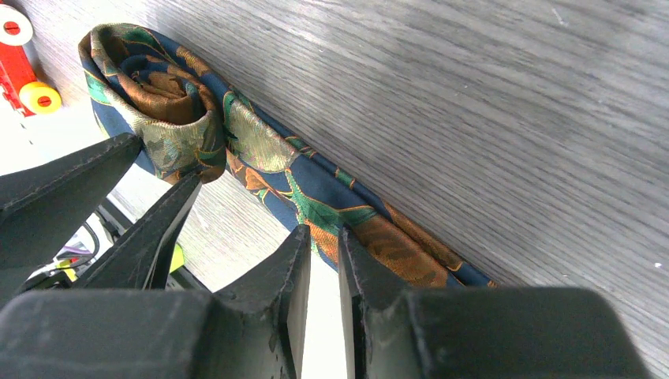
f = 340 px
The distance between the lens and point (512, 69) is 8.4 cm.
From where the picture was taken, point (503, 24) is about 8.1 cm away.
From where the picture was taken, point (354, 36) is about 10.6 cm away.
The camera is separated from point (206, 234) by 25.8 cm.
